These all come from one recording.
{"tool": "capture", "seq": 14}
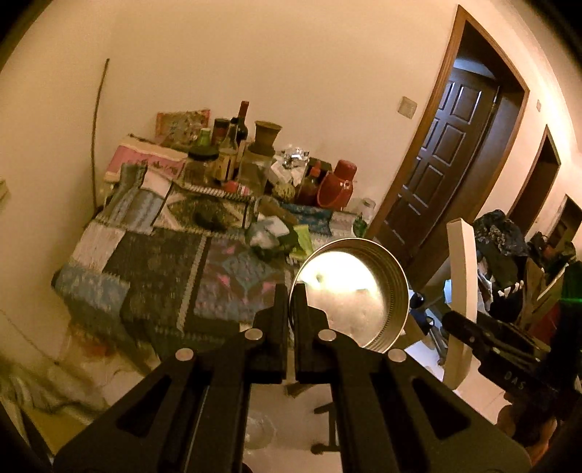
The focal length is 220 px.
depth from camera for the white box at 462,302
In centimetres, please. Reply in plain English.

Roughly 14.0cm from the viewpoint.

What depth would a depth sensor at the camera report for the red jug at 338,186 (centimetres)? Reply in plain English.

I'd say 63.6cm.

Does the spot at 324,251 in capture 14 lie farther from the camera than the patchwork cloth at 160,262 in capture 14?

no

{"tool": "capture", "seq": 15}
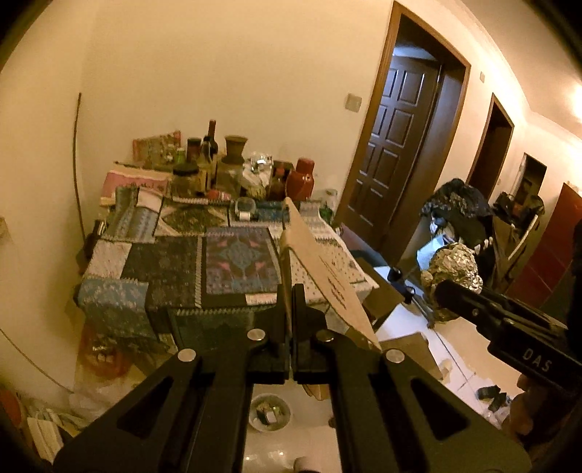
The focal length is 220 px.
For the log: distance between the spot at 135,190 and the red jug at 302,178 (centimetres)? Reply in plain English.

Roughly 56.5cm.

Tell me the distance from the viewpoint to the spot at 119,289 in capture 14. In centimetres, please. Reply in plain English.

It's about 31.2cm away.

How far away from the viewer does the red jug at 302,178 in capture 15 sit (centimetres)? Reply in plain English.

Somewhere near 77.0cm.

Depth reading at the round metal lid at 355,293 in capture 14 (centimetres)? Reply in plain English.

The round metal lid at 355,293 in capture 14 sits about 14.9cm away.

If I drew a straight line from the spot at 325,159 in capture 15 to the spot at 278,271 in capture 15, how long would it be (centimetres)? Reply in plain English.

I'd say 77.8cm.

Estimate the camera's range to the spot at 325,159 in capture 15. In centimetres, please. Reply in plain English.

Roughly 111.3cm.

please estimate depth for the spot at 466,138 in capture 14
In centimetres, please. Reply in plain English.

The depth is 117.6cm.

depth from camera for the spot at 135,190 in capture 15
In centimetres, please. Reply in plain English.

56.3cm from the camera.

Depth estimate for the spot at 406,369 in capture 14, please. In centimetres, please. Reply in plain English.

5.6cm from the camera.

